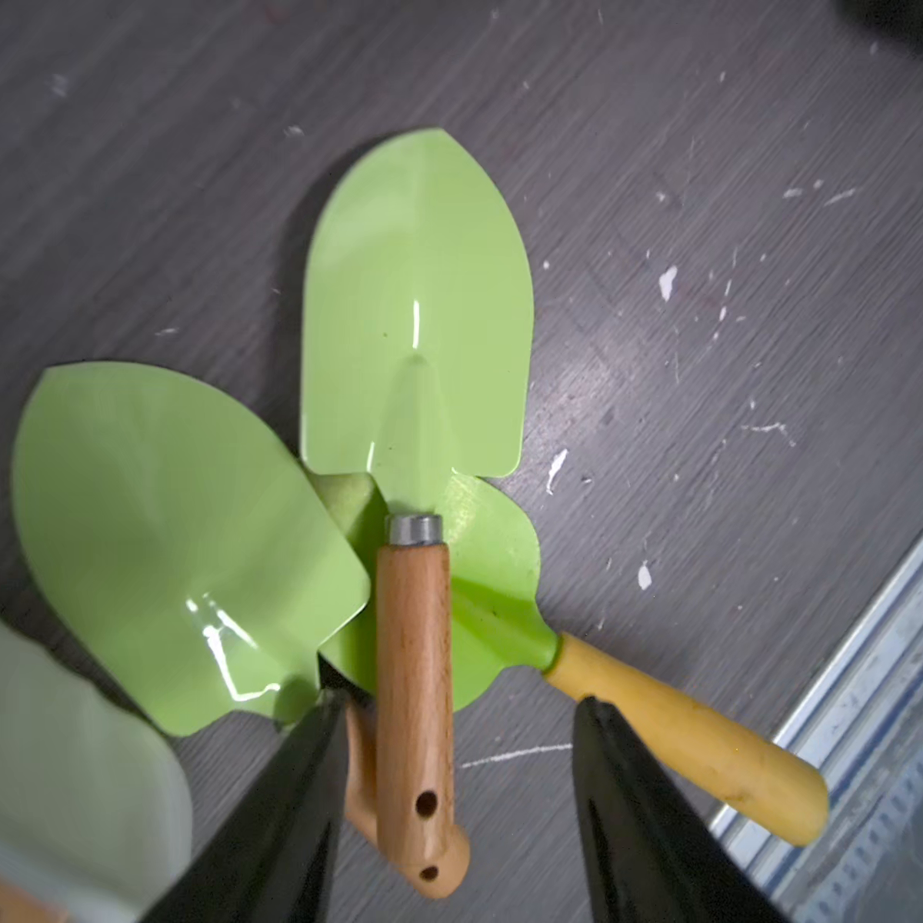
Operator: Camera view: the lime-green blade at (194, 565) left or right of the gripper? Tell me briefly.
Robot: Left.
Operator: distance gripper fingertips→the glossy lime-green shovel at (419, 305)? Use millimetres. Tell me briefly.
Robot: 101 mm.
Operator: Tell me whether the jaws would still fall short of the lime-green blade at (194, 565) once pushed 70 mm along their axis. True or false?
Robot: false
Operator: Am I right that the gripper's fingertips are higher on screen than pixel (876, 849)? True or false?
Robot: True.
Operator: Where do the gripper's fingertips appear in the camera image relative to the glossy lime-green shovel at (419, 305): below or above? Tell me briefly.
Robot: In the camera image, the gripper's fingertips are below the glossy lime-green shovel at (419, 305).
